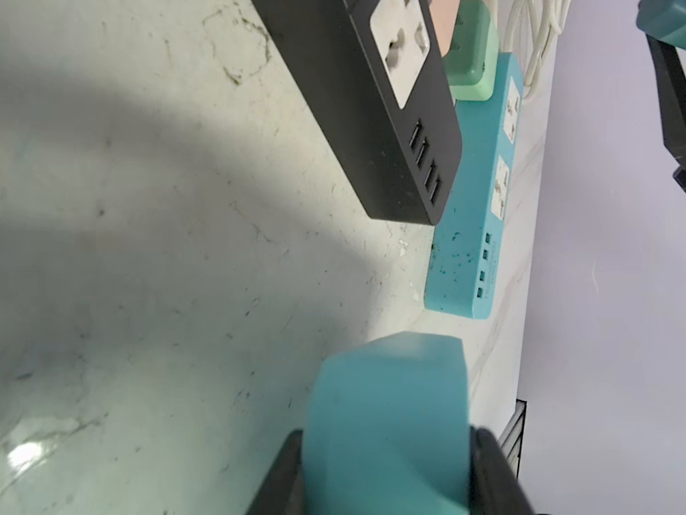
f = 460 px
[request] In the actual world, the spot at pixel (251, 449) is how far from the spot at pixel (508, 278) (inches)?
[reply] ~15.3 in
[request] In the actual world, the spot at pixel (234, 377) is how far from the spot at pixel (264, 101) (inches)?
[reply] ~3.2 in
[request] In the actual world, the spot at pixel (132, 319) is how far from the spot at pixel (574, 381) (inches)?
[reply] ~27.2 in
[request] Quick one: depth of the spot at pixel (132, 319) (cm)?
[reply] ~12.0 cm
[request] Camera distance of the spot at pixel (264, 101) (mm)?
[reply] ~142 mm
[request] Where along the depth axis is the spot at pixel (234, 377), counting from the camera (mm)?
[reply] ~153 mm
